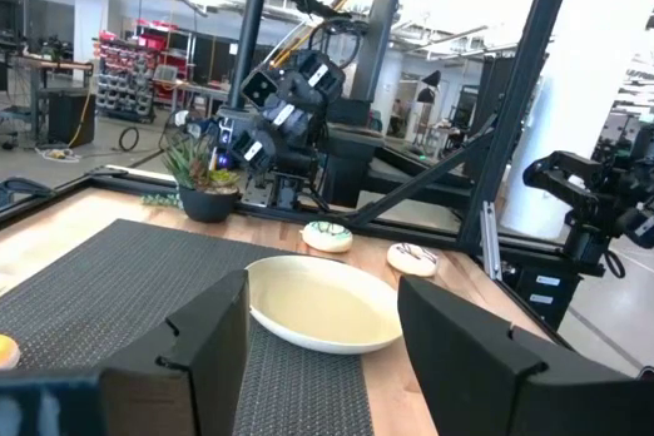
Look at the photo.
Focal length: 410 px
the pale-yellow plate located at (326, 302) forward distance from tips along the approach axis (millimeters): 287
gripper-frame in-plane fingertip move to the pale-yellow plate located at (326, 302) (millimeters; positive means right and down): (25, 179)
